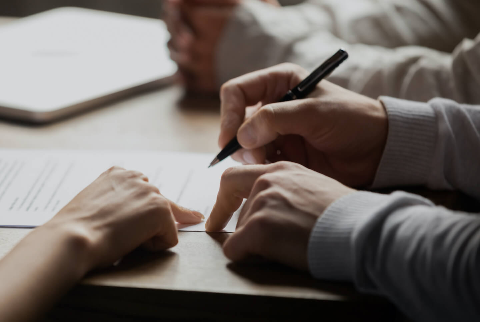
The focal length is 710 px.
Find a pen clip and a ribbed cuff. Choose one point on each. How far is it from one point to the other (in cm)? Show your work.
Pen clip: pixel (322, 71), depth ~ 52.2 cm
Ribbed cuff: pixel (406, 143), depth ~ 51.1 cm
Offset in the image plane ~ 7.9 cm
Depth offset = 52.2 - 51.1 = 1.1 cm
Total distance = sqrt(offset in the image plane**2 + depth offset**2) = sqrt(7.9**2 + 1.1**2) = 8.0 cm
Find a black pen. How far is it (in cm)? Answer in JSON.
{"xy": [293, 95], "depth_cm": 52.6}
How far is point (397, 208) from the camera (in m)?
0.406
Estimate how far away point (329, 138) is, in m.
0.516
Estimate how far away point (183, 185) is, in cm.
51.8
